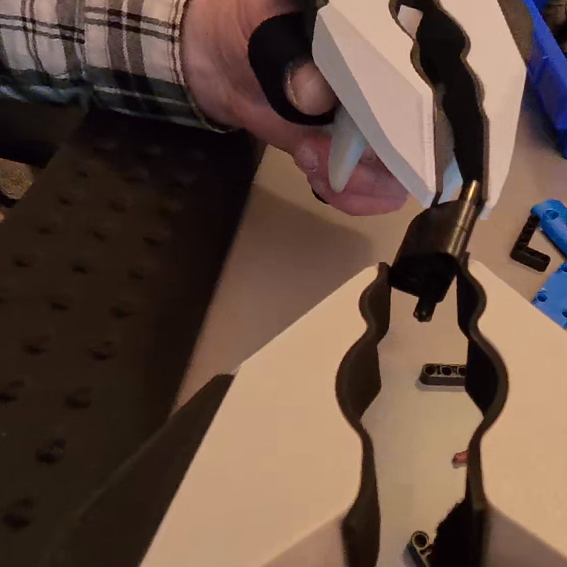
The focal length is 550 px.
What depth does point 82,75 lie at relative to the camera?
13.27 inches

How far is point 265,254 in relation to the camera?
0.306 meters

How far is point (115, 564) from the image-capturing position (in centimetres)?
6.9

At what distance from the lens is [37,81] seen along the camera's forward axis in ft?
1.155

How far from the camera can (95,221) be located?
292 millimetres

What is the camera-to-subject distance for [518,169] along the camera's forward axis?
1.199ft
